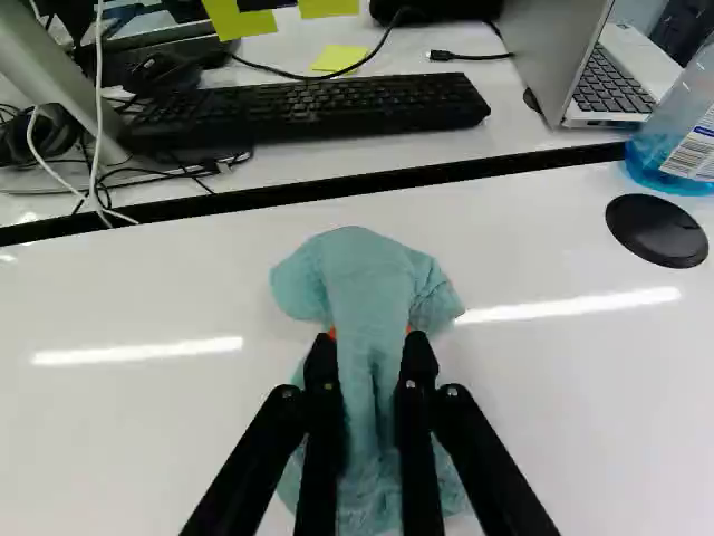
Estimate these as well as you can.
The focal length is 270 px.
**Question:** Does the surface at (96, 139) or the laptop at pixel (608, 84) sit farther from the camera?
**Answer:** laptop at pixel (608, 84)

**Question:** Does the tabletop at pixel (135, 448) or the green towel at pixel (374, 280) sit farther from the camera?
**Answer:** tabletop

**Question:** Does the surface at (604, 222) or the surface at (115, 57) sit farther from the camera?
**Answer:** surface at (115, 57)

**Question:** Does the keyboard at pixel (302, 109) or the surface at (126, 68) sit farther from the camera?
**Answer:** surface at (126, 68)

**Question:** Does the surface at (624, 288) or the surface at (524, 393) sit farther from the camera?
**Answer:** surface at (624, 288)

**Question:** Find out if the surface at (235, 359) is farther than 300 millimetres from the camera
**Answer:** Nope

**Question:** Estimate the real-world distance between the green towel at pixel (374, 280) and the laptop at pixel (608, 84). Give it in millimetres. Leave out the unit.
**Answer:** 435

